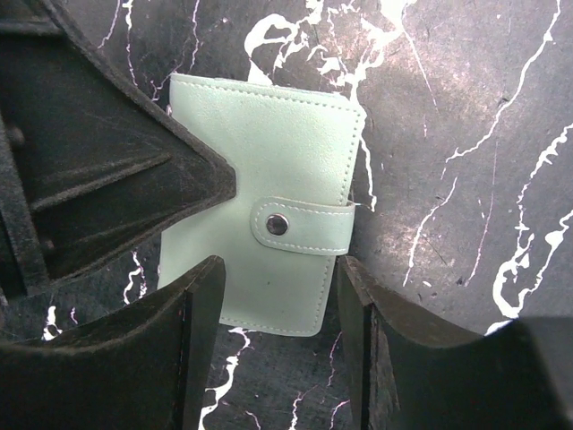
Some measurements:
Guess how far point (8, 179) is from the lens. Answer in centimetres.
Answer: 8.6 centimetres, roughly.
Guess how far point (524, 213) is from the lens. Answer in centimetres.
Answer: 16.3 centimetres, roughly.
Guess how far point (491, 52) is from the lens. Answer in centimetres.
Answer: 14.9 centimetres, roughly.
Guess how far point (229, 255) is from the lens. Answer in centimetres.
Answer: 16.9 centimetres, roughly.
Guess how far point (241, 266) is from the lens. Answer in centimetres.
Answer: 17.0 centimetres, roughly.
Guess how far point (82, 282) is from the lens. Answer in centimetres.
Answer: 19.9 centimetres, roughly.
